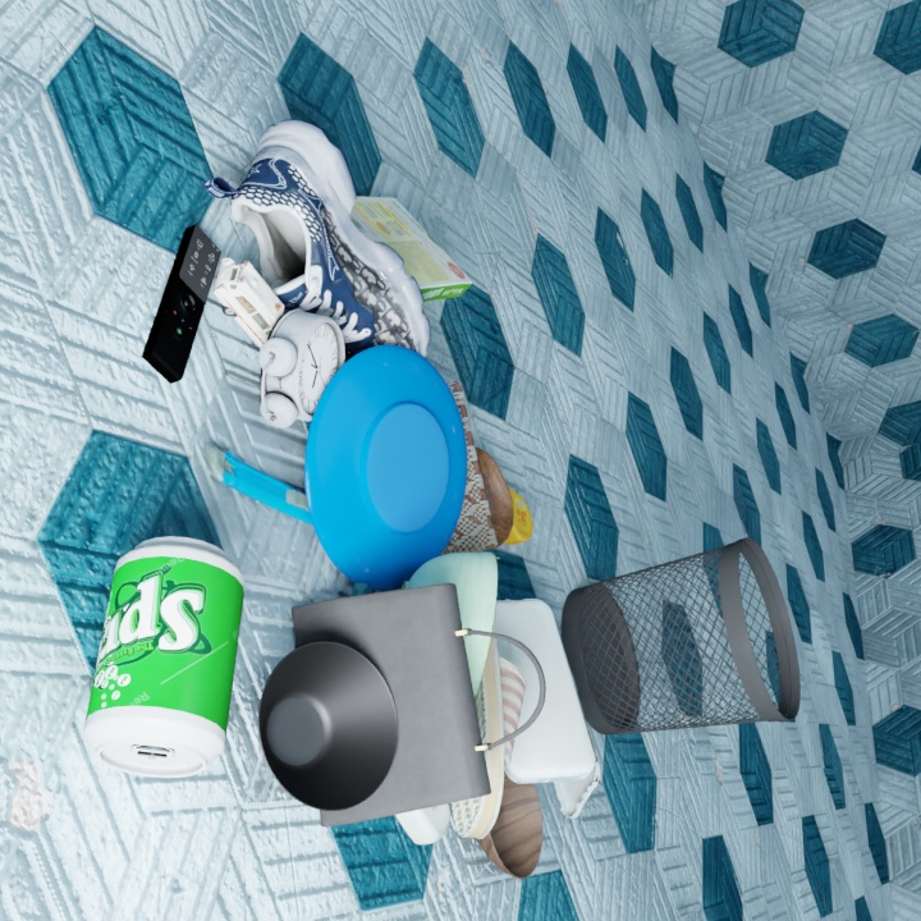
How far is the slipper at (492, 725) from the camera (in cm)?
109.3
